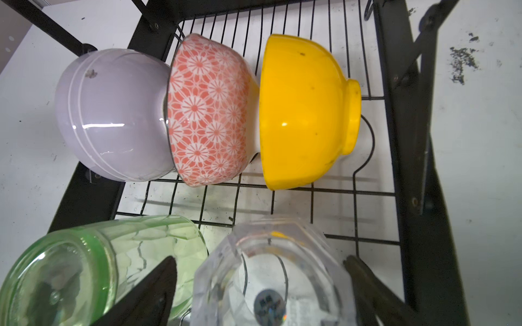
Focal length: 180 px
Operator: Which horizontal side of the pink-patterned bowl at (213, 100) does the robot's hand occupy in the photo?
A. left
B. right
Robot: B
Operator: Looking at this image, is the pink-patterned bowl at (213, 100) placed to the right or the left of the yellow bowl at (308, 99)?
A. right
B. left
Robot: B
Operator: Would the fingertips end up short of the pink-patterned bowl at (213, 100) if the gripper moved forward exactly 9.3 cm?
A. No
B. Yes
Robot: A
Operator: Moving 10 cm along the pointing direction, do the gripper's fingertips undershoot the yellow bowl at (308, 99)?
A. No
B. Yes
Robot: A
